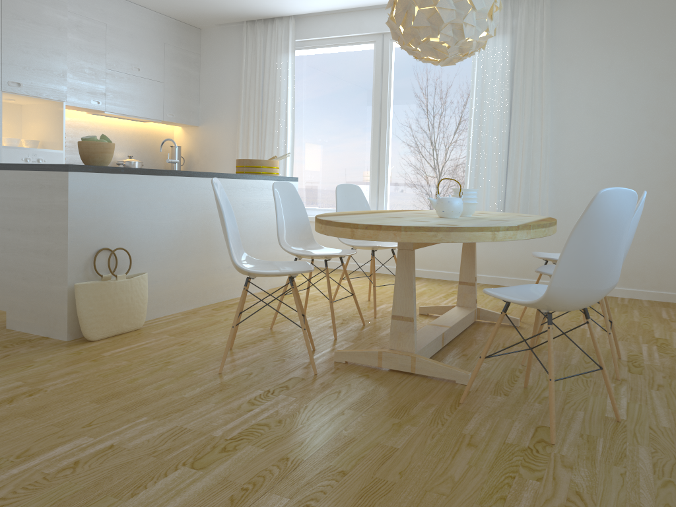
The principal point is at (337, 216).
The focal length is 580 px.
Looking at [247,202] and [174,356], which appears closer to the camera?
[174,356]

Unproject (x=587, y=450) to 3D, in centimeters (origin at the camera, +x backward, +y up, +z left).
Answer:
(-199, -80, -85)

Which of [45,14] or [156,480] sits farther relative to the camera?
[45,14]

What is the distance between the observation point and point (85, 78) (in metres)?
5.54

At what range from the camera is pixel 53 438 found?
196 centimetres

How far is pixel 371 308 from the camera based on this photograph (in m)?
4.24

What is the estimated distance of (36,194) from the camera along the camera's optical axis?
126 inches

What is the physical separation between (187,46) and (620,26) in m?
4.53

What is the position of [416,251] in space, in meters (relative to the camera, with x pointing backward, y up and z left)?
(-5.84, -0.35, -0.79)

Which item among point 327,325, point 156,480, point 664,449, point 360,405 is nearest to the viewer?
point 156,480

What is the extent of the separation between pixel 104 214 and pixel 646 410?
2.87 meters

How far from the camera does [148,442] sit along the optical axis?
6.40 ft

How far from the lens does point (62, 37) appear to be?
5064 mm

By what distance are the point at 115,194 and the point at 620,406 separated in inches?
110

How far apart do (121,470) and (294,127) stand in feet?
16.3

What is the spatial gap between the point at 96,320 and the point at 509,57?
4.10 m

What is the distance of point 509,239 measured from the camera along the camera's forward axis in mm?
2560

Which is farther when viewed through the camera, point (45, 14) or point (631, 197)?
point (45, 14)

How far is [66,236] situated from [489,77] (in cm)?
390

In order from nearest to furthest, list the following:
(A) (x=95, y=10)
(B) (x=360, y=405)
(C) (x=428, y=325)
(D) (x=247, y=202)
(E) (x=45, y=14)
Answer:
(B) (x=360, y=405) → (C) (x=428, y=325) → (D) (x=247, y=202) → (E) (x=45, y=14) → (A) (x=95, y=10)

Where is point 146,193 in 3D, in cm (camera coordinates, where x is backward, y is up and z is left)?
(-361, 14, 118)

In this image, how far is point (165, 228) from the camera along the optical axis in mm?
3764

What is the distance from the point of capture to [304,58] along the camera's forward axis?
6452mm
